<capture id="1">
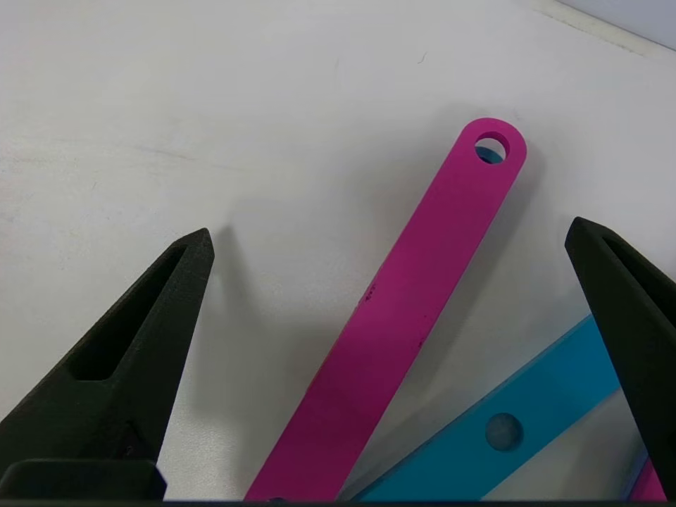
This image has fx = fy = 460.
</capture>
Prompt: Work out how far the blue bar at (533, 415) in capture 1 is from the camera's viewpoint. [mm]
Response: 115 millimeters from the camera.

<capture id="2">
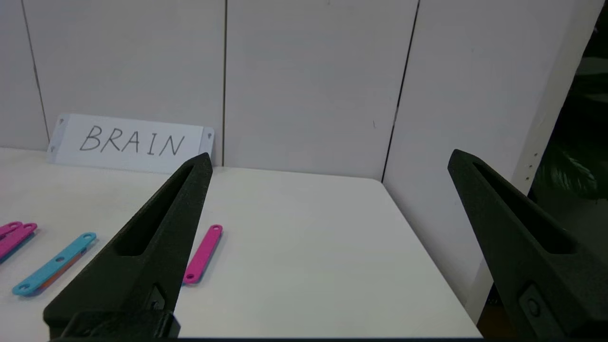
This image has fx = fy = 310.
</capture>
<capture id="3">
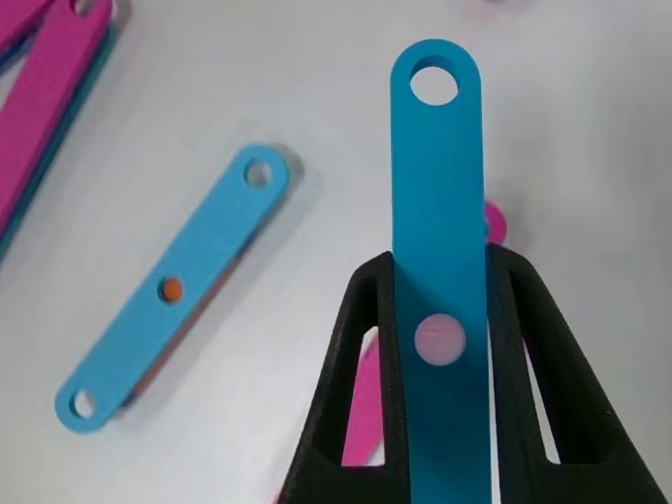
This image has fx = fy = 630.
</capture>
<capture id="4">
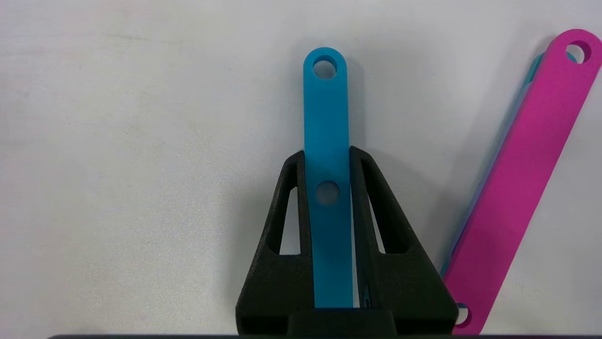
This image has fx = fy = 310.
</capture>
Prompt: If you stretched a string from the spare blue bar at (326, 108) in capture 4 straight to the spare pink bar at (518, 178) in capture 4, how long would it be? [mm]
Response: About 78 millimeters apart.

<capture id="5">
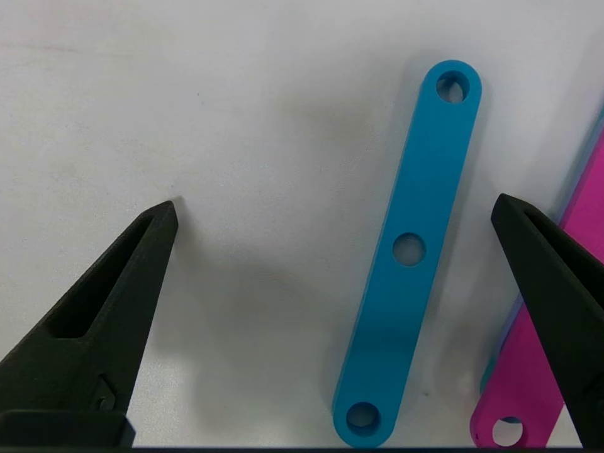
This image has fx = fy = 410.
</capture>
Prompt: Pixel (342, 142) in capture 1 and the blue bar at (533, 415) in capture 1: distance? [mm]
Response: Roughly 94 millimeters in a straight line.

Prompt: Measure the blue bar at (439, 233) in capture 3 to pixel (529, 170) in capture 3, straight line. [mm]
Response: Looks like 102 millimeters.

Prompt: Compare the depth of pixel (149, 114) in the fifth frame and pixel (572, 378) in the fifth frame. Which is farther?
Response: I'd go with pixel (149, 114) in the fifth frame.

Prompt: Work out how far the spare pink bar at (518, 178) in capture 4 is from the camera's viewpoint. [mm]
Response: 116 millimeters or so.

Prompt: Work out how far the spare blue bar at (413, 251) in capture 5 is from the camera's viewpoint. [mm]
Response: The spare blue bar at (413, 251) in capture 5 sits about 124 millimeters away.

